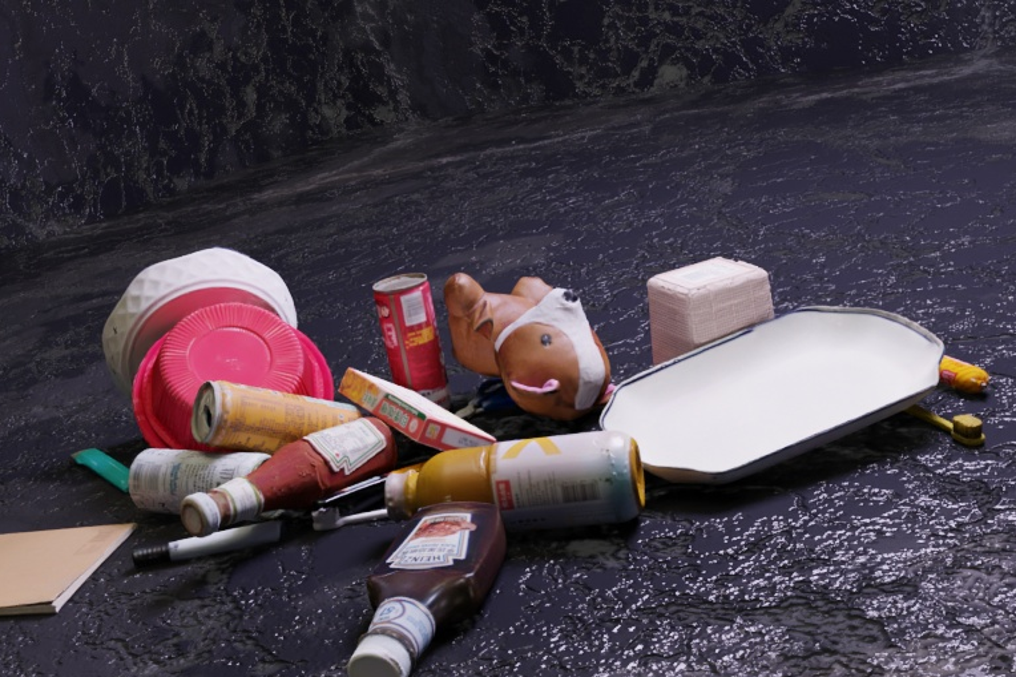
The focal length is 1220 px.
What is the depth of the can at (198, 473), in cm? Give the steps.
Edge pixels: (132, 462), (257, 467)
Real size across the view ~ 11.0 cm
Apparent size = sqrt((257 - 132)**2 + (467 - 462)**2) = 125 px
Depth = focal length * real size / apparent size = 1220 * 11.0 / 125 = 107.4 cm
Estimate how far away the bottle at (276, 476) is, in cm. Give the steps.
Edge pixels: (183, 526), (393, 432)
Real size across the view ~ 18.7 cm
Apparent size = sqrt((393 - 183)**2 + (526 - 432)**2) = 230 px
Depth = focal length * real size / apparent size = 1220 * 18.7 / 230 = 99.2 cm
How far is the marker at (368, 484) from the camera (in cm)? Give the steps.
Edge pixels: (318, 502), (413, 469)
Real size across the view ~ 8.4 cm
Apparent size = sqrt((413 - 318)**2 + (502 - 469)**2) = 101 px
Depth = focal length * real size / apparent size = 1220 * 8.4 / 101 = 101.5 cm
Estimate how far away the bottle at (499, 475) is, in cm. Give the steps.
Edge pixels: (385, 498), (643, 473)
Real size across the view ~ 19.2 cm
Apparent size = sqrt((643 - 385)**2 + (498 - 473)**2) = 259 px
Depth = focal length * real size / apparent size = 1220 * 19.2 / 259 = 90.4 cm
